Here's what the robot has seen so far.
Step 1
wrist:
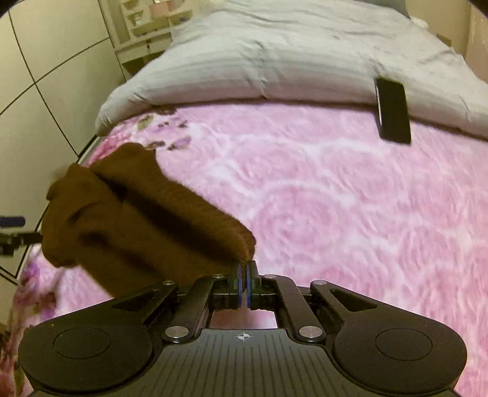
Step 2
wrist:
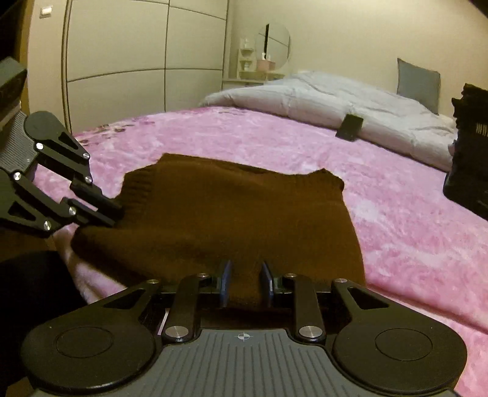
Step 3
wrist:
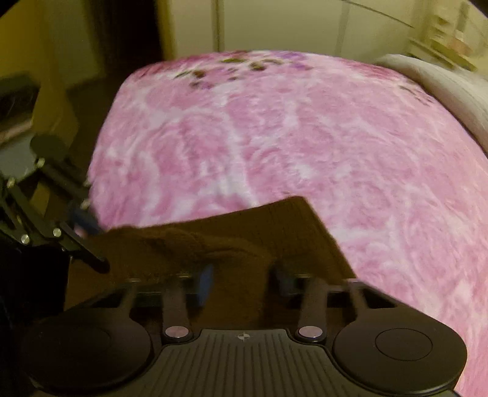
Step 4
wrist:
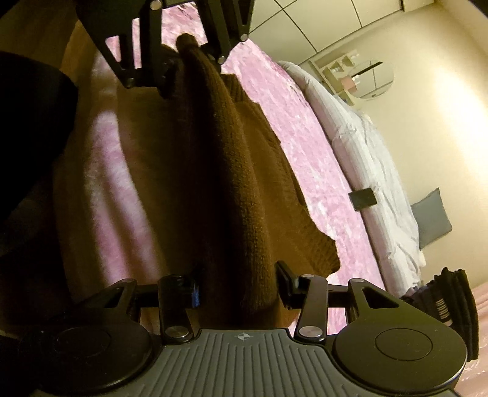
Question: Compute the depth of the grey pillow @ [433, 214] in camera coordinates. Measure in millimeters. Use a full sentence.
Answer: Looking through the camera, the grey pillow @ [433, 214] is about 1471 millimetres away.

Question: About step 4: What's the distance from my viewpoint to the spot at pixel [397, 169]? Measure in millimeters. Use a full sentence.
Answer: The distance from the camera to the spot at pixel [397, 169] is 1681 millimetres.

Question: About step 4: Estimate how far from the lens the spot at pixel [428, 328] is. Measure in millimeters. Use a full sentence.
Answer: The spot at pixel [428, 328] sits 47 millimetres from the camera.

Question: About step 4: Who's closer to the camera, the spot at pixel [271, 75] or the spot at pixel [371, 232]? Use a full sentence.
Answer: When the spot at pixel [271, 75] and the spot at pixel [371, 232] are compared by distance to the camera, the closer is the spot at pixel [271, 75].

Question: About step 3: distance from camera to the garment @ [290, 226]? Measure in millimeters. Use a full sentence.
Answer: The garment @ [290, 226] appears at a camera distance of 178 millimetres.

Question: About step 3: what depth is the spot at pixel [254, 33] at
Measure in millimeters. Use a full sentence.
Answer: By my estimate, the spot at pixel [254, 33] is 1075 millimetres from the camera.

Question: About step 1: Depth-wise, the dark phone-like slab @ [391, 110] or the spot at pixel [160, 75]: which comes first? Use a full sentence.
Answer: Between the dark phone-like slab @ [391, 110] and the spot at pixel [160, 75], the one more in the foreground is the dark phone-like slab @ [391, 110].

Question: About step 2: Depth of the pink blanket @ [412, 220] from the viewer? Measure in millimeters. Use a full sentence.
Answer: The pink blanket @ [412, 220] lies at roughly 336 millimetres from the camera.

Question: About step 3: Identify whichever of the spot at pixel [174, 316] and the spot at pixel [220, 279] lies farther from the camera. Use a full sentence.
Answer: As for the spot at pixel [174, 316] and the spot at pixel [220, 279], the farther away is the spot at pixel [220, 279].

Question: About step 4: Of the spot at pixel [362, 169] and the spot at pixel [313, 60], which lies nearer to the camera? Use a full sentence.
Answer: Of the spot at pixel [362, 169] and the spot at pixel [313, 60], the lower depth value goes to the spot at pixel [362, 169].

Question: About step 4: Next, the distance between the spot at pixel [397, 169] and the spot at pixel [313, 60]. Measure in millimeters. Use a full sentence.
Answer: In the real scene, the spot at pixel [397, 169] and the spot at pixel [313, 60] are separated by 1317 millimetres, point to point.

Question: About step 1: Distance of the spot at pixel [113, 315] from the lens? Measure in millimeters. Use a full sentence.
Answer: The distance from the camera to the spot at pixel [113, 315] comes out to 59 millimetres.

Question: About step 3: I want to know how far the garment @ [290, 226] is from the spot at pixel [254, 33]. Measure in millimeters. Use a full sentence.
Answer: The distance from the garment @ [290, 226] to the spot at pixel [254, 33] is 1419 millimetres.

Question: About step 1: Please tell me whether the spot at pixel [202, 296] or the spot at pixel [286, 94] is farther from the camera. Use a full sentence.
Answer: For the spot at pixel [202, 296] versus the spot at pixel [286, 94], the deeper object is the spot at pixel [286, 94].

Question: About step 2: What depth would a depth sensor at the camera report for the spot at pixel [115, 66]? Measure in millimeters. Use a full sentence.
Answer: The range from the camera to the spot at pixel [115, 66] is 1155 millimetres.

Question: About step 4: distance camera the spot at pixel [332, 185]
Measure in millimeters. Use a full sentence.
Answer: Along the camera's viewing axis, the spot at pixel [332, 185] is 639 millimetres out.

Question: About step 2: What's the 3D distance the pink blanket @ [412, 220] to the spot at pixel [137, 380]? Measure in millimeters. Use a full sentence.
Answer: The spot at pixel [137, 380] lies at a distance from the pink blanket @ [412, 220] of about 439 millimetres.

